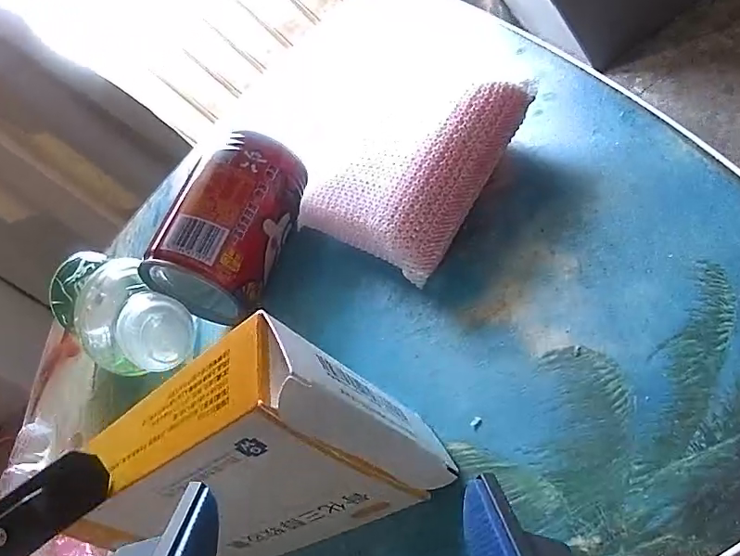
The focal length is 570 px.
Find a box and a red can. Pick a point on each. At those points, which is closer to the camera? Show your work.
Box: at (302, 450), depth ≈ 14.9 cm
Red can: at (214, 249), depth ≈ 27.0 cm
Compare the depths: 14.9 < 27.0
Closer: box
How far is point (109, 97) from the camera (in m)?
1.029
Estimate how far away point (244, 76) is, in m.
2.146
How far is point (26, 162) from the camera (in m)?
1.126
